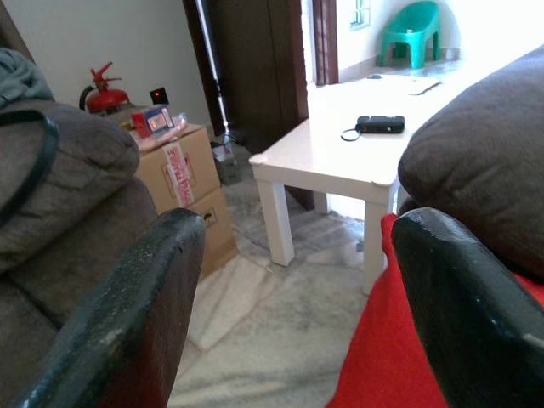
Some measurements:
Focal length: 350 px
is pixel <82, 184> more distant from the lens than pixel <272, 207>
a. No
b. Yes
a.
Camera-to-pixel <302, 24> range?
a. 17.2 in
b. 36.8 in
c. 78.8 in
b.
camera to pixel <321, 382> longer than camera to pixel <313, 138>?
a. No
b. Yes
a.
Give the 3D distance separating pixel <82, 184> and pixel <321, 382>.
a. 14.0 in
b. 41.7 in
c. 24.2 in
c.
How far is pixel <19, 354> from pixel <313, 138>?
a. 55.1 in
b. 102.6 in
c. 191.3 in
d. 29.5 in
d.
Which is closest to the camera between pixel <360, 342> and pixel <19, 354>?
a. pixel <360, 342>
b. pixel <19, 354>
a.
